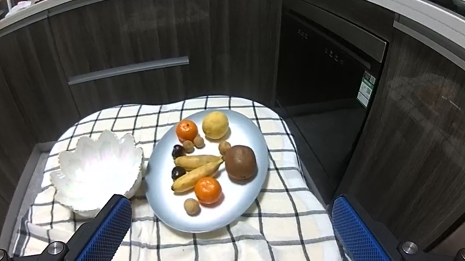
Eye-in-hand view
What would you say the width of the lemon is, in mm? 54
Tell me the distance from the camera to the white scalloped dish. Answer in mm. 461
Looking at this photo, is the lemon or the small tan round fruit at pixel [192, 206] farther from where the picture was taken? lemon
